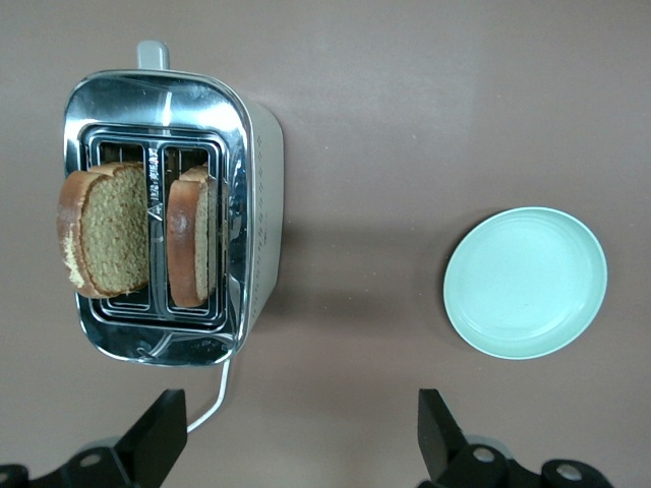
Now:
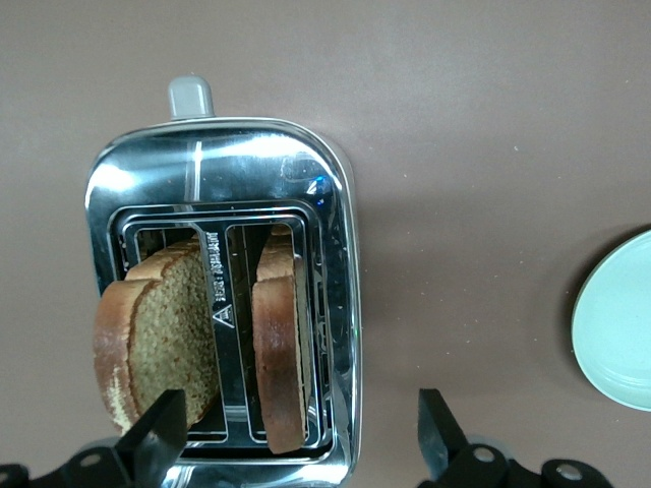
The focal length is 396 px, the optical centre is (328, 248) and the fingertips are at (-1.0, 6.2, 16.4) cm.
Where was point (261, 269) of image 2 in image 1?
[183, 176]
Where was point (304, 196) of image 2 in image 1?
[219, 131]
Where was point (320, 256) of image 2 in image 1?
[227, 175]
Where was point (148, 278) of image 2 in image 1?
[102, 173]
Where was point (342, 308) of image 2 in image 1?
[239, 214]
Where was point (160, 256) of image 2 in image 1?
[114, 164]
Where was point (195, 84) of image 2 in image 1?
[157, 47]
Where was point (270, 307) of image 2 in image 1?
[181, 194]
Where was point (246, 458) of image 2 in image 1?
[161, 324]
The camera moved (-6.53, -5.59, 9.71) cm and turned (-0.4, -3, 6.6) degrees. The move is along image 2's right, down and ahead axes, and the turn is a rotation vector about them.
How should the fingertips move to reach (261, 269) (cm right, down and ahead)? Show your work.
Match in image 1: (183, 176)
Lens distortion: small
Corrected for the turn = (183, 176) rotated by (0.4, 3, -6.6) degrees = (199, 190)
Disparity in y = 190 - 269 = -79 px
Pixels from centre = 190 - 248 = -58 px
Depth = (focal length * move down - pixels from centre * move ahead) / disparity = (396 * (-5.59) - (-58) * 9.71) / (-79) = (-2213.64 - (-563.18)) / (-79) = -1650.46 / (-79) = 20.9 cm
Right of the camera = (x - centre x) * depth / focal length = (261 - 328) * 20.9 / 396 = -3.5 cm
Down from the camera = (y - centre y) * depth / focal length = (269 - 248) * 20.9 / 396 = 1.1 cm
Offset = (right, down, depth) - fingertips = (-3.5, 1.1, 20.9) - (-1.0, 6.2, 16.4) = (-2.5, -5.1, 4.5) cm
Between the fingers? no
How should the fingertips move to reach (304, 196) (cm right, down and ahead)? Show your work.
Match in image 1: (219, 131)
Lens distortion: small
Corrected for the turn = (219, 131) rotated by (0.4, 3, -6.6) degrees = (228, 142)
Disparity in x = 228 - 304 = -76 px
Pixels from centre = 228 - 328 = -100 px
Depth = (focal length * move right - pixels from centre * move ahead) / disparity = (396 * (-6.53) - (-100) * 9.71) / (-76) = (-2585.88 - (-971)) / (-76) = -1614.88 / (-76) = 21.2 cm
Right of the camera = (x - centre x) * depth / focal length = (304 - 328) * 21.2 / 396 = -1.3 cm
Down from the camera = (y - centre y) * depth / focal length = (196 - 248) * 21.2 / 396 = -2.8 cm
Offset = (right, down, depth) - fingertips = (-1.3, -2.8, 21.2) - (-1.0, 6.2, 16.4) = (-0.3, -9.0, 4.8) cm
Between the fingers? no
